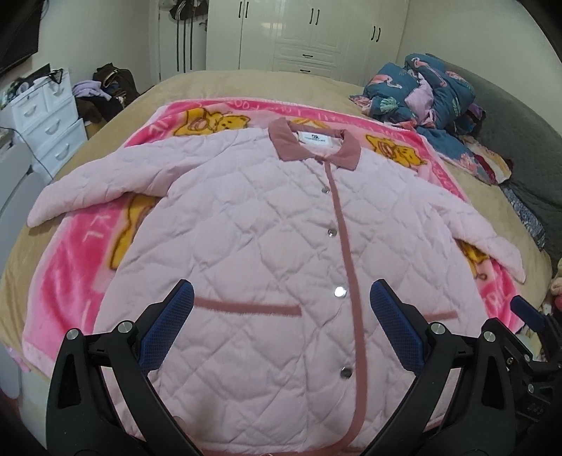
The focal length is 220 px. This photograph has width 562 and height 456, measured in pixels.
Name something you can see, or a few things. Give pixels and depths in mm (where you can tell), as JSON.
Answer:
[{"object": "pink cartoon blanket", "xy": [70, 267]}, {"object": "crumpled blue patterned quilt", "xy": [428, 95], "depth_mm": 800}, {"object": "pale pink quilted jacket", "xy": [253, 239], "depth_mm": 287}, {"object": "grey headboard", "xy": [509, 133]}, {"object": "tan bed", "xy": [218, 84], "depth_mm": 971}]

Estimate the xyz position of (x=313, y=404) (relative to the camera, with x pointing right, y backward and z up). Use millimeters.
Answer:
(34, -159, -183)

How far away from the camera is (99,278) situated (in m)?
0.224

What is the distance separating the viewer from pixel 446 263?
29.0 cm

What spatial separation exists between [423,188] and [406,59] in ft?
4.616

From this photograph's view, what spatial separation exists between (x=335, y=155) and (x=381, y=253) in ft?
0.887

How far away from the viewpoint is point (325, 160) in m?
0.459

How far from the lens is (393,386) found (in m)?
0.165

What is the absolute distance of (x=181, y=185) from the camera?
1.091ft

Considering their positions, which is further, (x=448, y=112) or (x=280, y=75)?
(x=280, y=75)

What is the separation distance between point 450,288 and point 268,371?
29.8cm

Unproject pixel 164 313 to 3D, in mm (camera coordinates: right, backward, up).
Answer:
(-49, -77, -39)

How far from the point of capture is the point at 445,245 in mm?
317

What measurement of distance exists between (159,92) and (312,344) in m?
1.239

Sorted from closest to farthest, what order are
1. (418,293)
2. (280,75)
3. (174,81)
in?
(418,293), (174,81), (280,75)

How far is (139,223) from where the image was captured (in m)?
0.303

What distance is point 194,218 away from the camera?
0.969 feet

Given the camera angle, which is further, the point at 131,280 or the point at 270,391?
the point at 131,280
